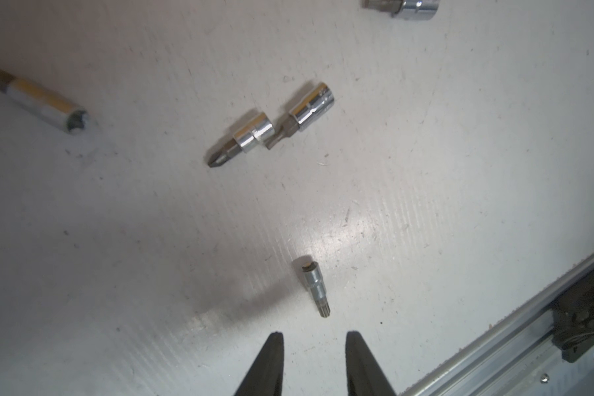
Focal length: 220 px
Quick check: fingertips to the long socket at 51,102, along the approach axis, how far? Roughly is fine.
Approximately 25 millimeters.
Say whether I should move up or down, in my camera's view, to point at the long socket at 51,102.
The answer is up.
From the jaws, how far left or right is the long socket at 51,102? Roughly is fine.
About 88 millimeters left.
